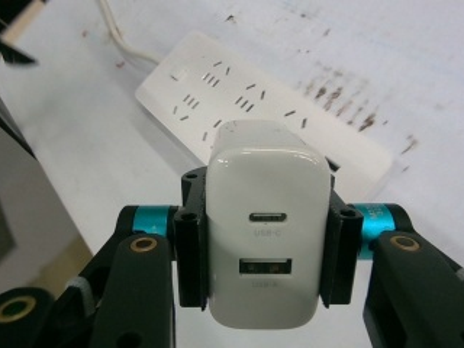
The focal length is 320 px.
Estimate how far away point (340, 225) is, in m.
0.078
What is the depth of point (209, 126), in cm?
25.2
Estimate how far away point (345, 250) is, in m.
0.079
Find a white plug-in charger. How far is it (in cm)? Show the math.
Location: (267, 186)
Endpoints: (209, 224), (325, 224)
Apparent size = 325 - 209 = 116 px
Actual size: about 3.0 cm
Distance = focal length * actual size / apparent size = 320 * 3.0 / 116 = 8.3 cm
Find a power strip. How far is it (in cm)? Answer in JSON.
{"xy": [205, 90], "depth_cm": 26.5}
